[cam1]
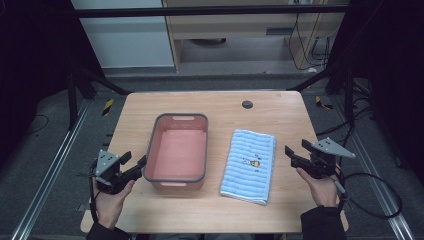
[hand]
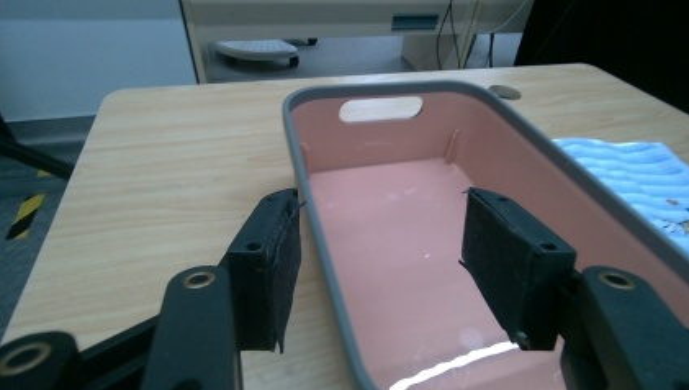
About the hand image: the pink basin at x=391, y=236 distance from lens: 301 mm
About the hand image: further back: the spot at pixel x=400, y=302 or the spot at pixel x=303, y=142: the spot at pixel x=303, y=142
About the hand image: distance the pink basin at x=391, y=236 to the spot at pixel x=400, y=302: 62 mm
